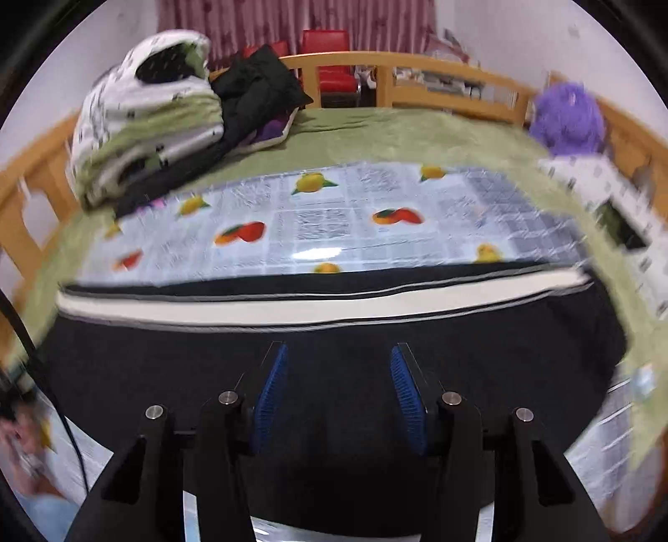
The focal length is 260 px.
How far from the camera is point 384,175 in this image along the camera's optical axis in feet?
1.531

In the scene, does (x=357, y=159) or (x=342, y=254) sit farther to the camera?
(x=357, y=159)

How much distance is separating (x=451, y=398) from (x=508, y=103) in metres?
1.365

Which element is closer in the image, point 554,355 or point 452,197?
point 554,355

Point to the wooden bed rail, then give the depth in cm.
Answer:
(417, 84), 119.2 cm

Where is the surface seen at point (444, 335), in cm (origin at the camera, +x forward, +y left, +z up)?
(24.5, -10.7, -5.2)

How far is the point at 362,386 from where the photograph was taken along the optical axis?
22.2cm

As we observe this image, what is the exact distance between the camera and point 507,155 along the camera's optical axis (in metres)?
0.615

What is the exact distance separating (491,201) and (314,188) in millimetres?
332

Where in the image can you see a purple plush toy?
(568,116)

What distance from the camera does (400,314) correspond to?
0.865 feet

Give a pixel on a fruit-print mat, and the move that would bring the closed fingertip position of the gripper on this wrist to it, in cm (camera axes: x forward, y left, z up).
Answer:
[317,220], offset (25.5, 3.5, 13.4)

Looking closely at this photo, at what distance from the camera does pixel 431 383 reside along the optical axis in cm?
8.5

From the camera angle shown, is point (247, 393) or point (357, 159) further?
point (357, 159)

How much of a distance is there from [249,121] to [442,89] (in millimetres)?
1644

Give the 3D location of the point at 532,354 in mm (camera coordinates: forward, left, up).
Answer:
(212, -208, -75)

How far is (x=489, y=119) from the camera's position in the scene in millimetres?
815

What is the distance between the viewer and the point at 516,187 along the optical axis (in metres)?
0.463

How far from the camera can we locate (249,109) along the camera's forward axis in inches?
20.15

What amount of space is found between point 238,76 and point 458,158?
68.2 cm
